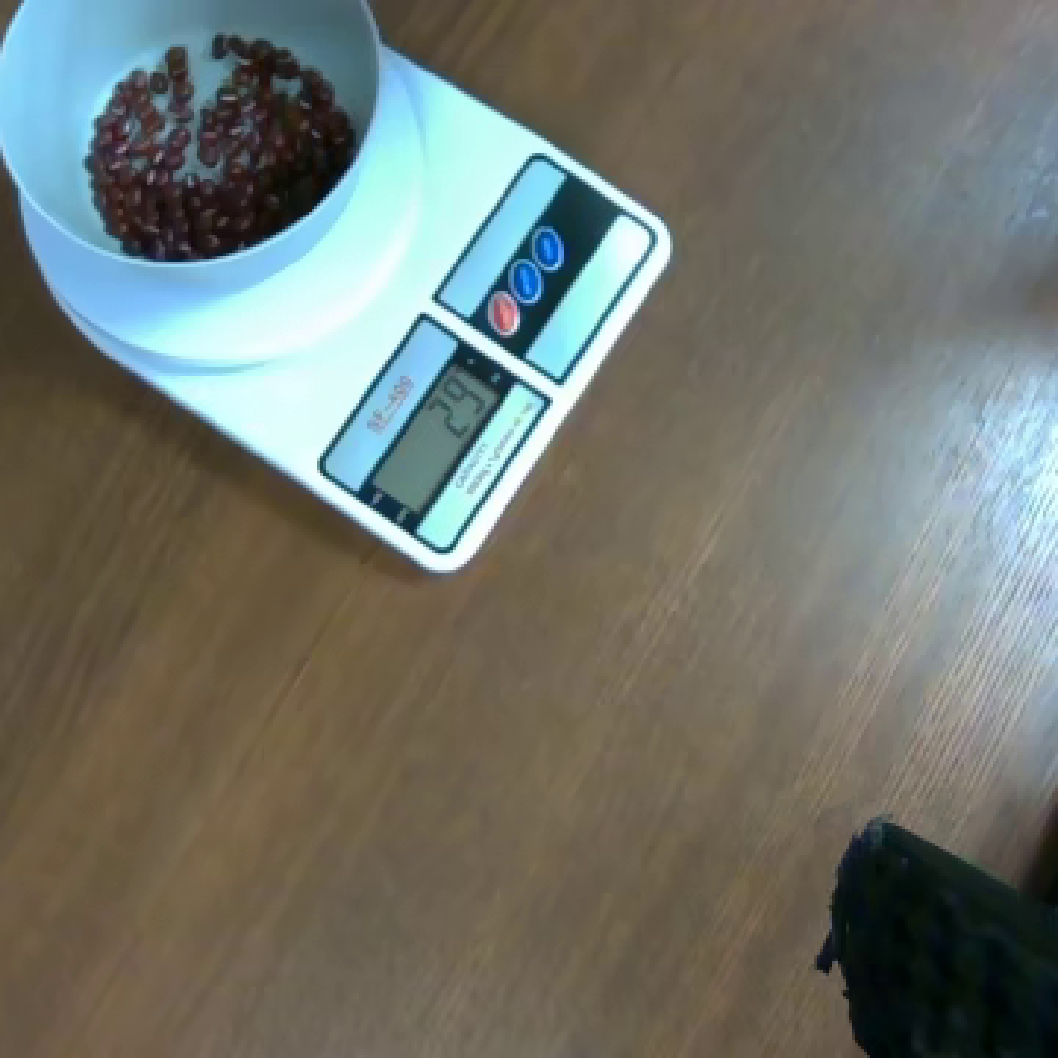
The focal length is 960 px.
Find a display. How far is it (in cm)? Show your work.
Location: (454, 412)
Opposite edges: (397, 498), (475, 381)
Size in pixels = √((475 - 397)² + (498 - 381)²) = 141 px
Actual size ≈ 5.0 cm
Distance = focal length · actual size / size in pixels = 960 · 5.0 / 141 = 34.0 cm
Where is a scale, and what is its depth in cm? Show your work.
Location: (421, 342)
Opposite edges: (218, 426), (446, 84)
Size in pixels = √((446 - 218)² + (426 - 84)²) = 411 px
Actual size ≈ 15.2 cm
Distance = focal length · actual size / size in pixels = 960 · 15.2 / 411 = 35.5 cm
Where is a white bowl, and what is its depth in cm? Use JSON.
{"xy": [83, 42], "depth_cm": 31.7}
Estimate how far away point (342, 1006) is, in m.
0.324
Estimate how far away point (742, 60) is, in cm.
37.1
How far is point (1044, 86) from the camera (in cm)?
36.4
